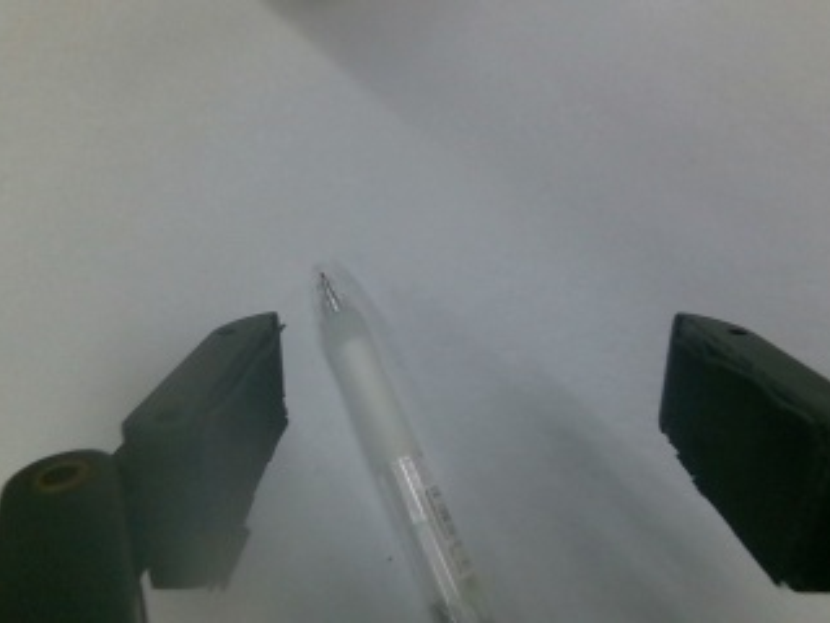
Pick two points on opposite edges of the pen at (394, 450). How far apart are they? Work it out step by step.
Real size ≈ 1.2 cm
Opposite edges: (371, 461), (416, 441)
Size in the image = √((416 - 371)² + (461 - 441)²) = 49 px
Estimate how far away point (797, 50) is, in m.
0.171
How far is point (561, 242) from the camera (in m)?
0.153
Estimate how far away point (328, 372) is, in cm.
14.4
